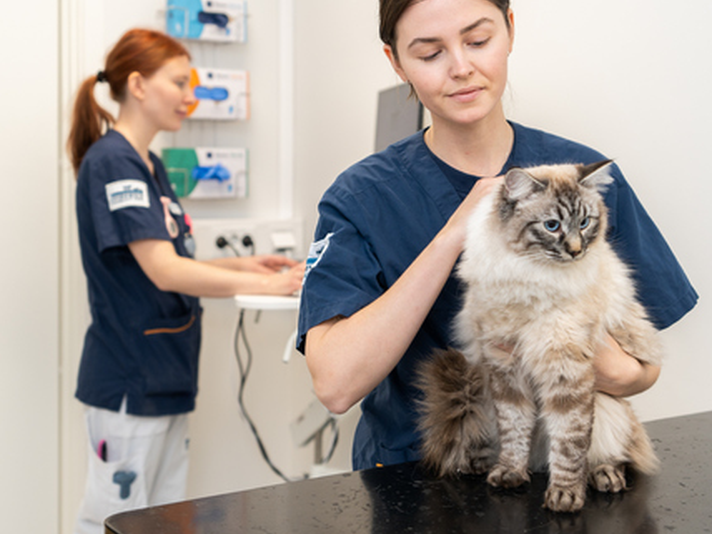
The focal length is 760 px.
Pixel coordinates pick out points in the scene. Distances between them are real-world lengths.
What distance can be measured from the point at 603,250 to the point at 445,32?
42 centimetres

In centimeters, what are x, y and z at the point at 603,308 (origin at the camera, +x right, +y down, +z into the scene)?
(35, 6, 106)

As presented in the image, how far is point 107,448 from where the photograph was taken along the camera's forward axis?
2.34 metres

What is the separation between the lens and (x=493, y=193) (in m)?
1.08

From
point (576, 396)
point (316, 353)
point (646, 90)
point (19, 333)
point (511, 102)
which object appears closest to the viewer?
point (576, 396)

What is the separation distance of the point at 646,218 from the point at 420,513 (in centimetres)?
71

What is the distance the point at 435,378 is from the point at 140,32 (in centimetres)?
179

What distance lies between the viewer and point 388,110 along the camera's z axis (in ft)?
8.31

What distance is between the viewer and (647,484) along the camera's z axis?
1.02 meters

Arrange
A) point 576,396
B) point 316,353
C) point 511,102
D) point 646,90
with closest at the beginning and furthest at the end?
point 576,396, point 316,353, point 646,90, point 511,102

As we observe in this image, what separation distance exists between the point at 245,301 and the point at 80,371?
55 centimetres

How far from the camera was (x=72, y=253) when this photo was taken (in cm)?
282

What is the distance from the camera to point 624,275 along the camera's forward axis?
3.83 ft

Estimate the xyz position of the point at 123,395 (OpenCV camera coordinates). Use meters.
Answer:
(-0.70, 0.39, 2.32)

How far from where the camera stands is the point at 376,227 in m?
1.28

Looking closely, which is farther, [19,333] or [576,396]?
[19,333]

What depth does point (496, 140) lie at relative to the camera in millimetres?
1324

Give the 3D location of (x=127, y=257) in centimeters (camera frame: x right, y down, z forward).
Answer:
(-69, -3, 231)

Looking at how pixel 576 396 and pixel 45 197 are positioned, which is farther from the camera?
pixel 45 197

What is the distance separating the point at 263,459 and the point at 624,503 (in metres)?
2.55

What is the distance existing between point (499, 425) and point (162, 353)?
1538mm

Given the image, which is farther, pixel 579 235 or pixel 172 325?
pixel 172 325

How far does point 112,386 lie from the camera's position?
7.60 ft
